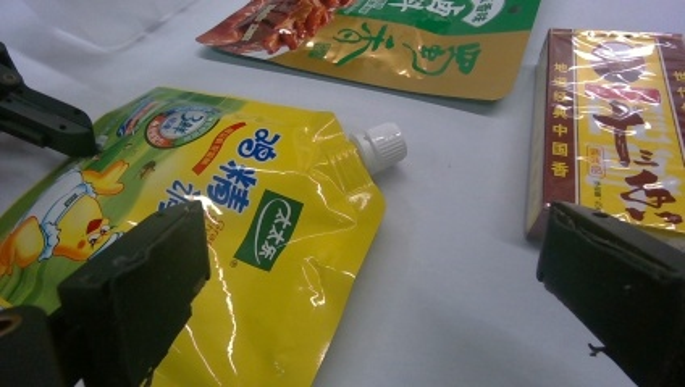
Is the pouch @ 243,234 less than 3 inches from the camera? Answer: no
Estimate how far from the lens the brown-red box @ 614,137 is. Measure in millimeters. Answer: 142
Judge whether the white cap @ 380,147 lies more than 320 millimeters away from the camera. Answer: no
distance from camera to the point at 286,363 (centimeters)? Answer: 12.6
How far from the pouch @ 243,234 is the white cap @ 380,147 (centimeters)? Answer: 7.3
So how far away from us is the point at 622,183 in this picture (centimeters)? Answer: 13.0
